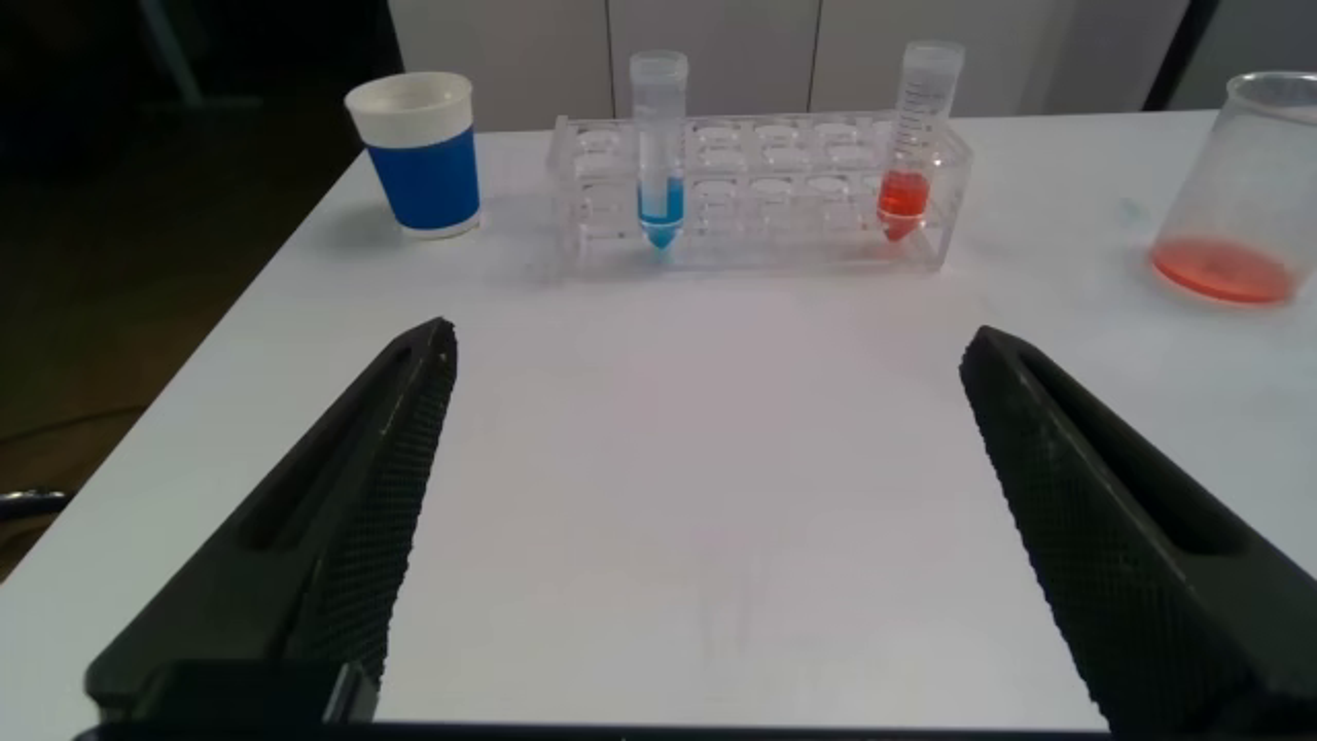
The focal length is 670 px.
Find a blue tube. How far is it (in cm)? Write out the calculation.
Position in the image: (659, 153)
Opposite edges: (658, 52), (658, 248)
Apparent size = 248 - 52 = 196 px
True size: about 10.8 cm
Distance = focal length * true size / apparent size = 670 * 10.8 / 196 = 36.9 cm
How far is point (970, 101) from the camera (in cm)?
112.8
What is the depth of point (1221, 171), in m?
0.352
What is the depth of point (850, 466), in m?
0.295
